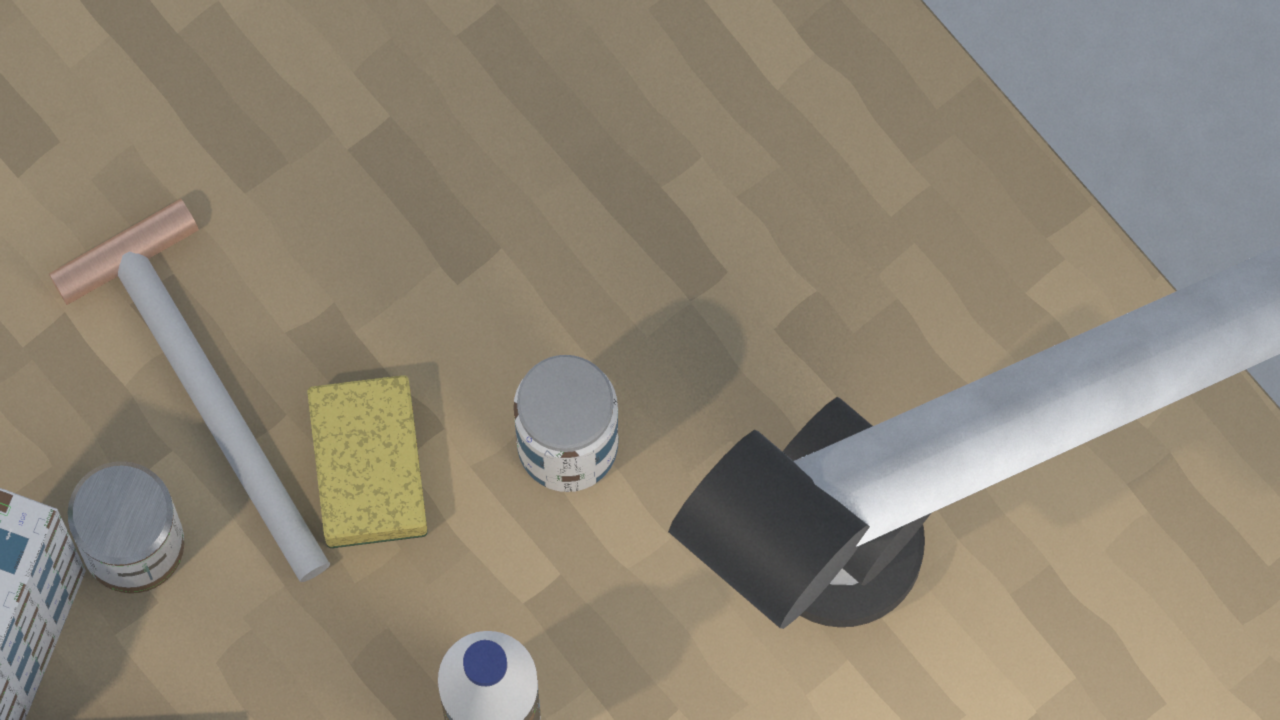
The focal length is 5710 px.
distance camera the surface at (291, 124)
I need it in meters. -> That's 4.18 m.
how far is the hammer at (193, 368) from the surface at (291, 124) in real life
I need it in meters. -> 0.20 m or so.
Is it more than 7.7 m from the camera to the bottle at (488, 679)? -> No.
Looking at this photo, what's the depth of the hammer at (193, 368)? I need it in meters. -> Roughly 4.11 m.
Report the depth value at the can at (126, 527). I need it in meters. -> Estimated at 3.99 m.
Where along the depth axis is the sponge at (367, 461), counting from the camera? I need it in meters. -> Roughly 4.08 m.
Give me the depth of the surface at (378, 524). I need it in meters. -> Around 4.07 m.
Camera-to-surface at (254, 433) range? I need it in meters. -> 4.12 m.
